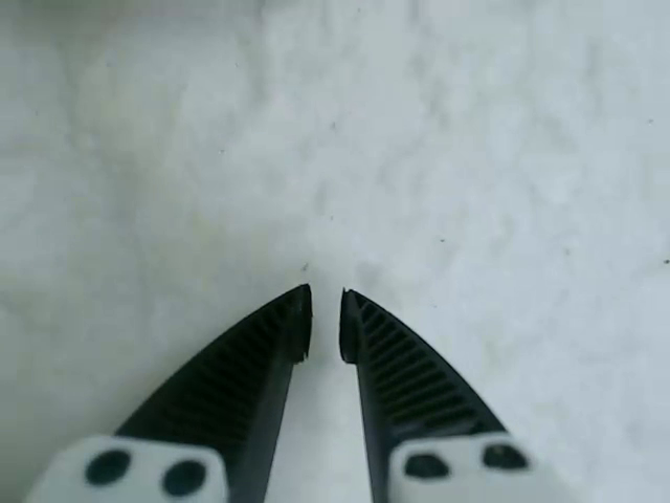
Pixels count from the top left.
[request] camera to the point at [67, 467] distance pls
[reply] Close to 74 mm.
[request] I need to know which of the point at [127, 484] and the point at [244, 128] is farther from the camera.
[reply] The point at [244, 128] is further.
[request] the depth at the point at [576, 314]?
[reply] Looks like 152 mm.
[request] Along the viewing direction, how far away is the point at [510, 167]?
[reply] I'd estimate 151 mm.
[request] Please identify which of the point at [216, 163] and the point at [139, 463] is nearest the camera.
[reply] The point at [139, 463].
